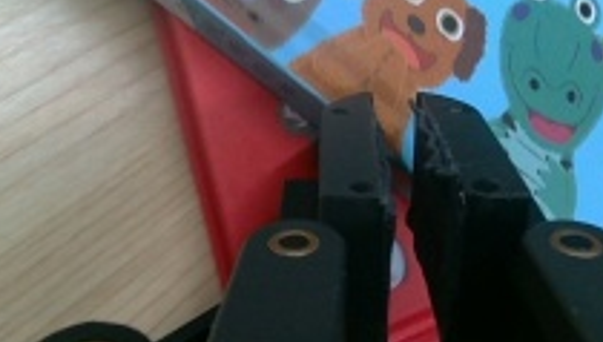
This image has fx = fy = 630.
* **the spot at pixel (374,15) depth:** 10.5 centimetres
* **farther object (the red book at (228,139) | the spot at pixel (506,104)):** The spot at pixel (506,104)
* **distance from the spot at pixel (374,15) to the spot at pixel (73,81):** 5.4 centimetres
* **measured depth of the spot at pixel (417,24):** 11.1 centimetres
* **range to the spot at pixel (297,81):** 9.8 centimetres
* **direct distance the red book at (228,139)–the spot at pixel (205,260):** 2.4 centimetres
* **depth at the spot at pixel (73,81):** 11.0 centimetres
